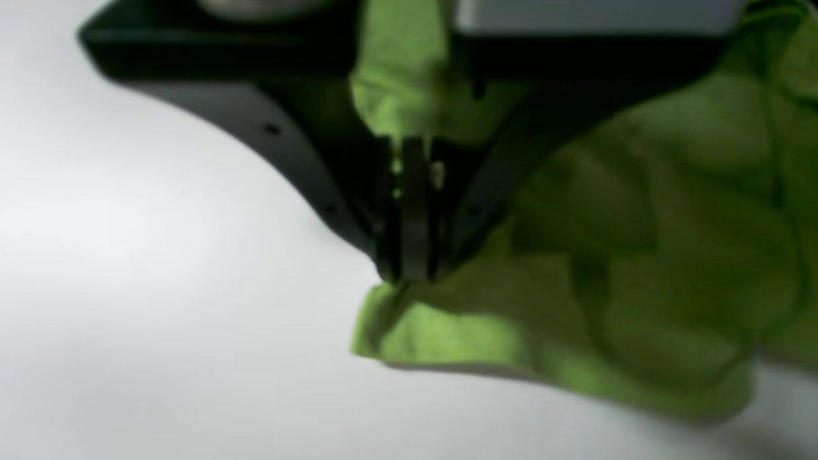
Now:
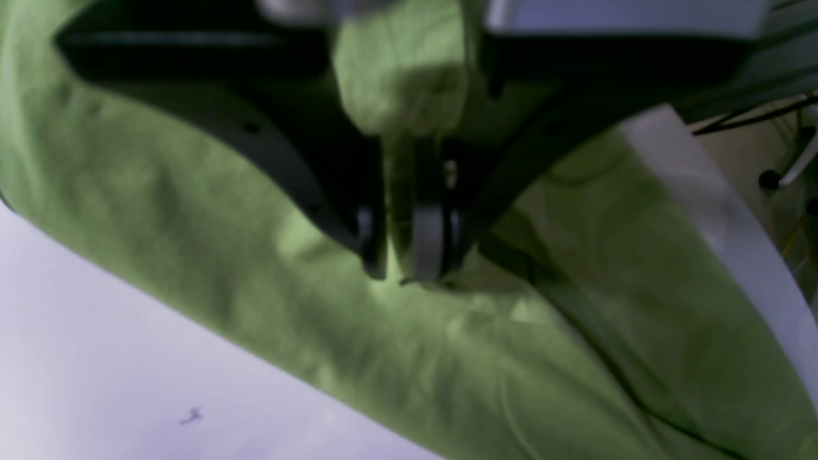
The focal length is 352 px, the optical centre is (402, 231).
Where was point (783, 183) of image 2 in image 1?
out of view
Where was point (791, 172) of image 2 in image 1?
out of view
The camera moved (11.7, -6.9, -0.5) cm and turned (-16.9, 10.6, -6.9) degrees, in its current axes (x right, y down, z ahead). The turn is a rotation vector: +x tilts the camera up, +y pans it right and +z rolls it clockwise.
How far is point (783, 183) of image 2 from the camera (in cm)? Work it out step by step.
Same point in image 1: out of view, so can't triangulate
Depth by eye ≈ 151.4 cm
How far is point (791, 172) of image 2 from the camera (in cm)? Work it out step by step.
Same point in image 1: out of view, so can't triangulate
Depth by eye ≈ 152.3 cm
